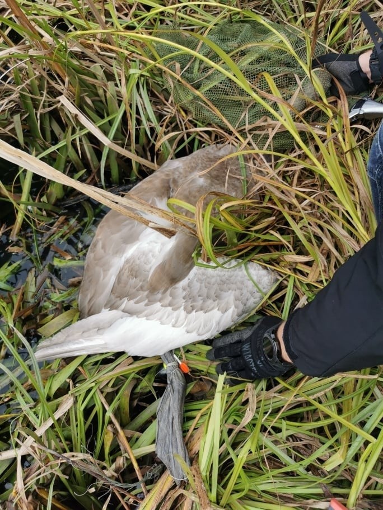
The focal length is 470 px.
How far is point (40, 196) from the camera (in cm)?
134.2
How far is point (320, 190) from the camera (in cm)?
115.6
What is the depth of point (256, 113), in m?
1.177
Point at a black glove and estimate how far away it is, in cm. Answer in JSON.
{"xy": [251, 351], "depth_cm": 112.0}
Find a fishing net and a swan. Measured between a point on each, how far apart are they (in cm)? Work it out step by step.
Fishing net: pixel (252, 65), depth ~ 114.8 cm
Swan: pixel (161, 284), depth ~ 108.3 cm
Difference in the image plane ~ 57.0 cm
Depth difference = 114.8 - 108.3 = 6.5 cm
Straight-line distance = sqrt(difference in the image plane**2 + depth difference**2) = sqrt(57.0**2 + 6.5**2) = 57.4 cm
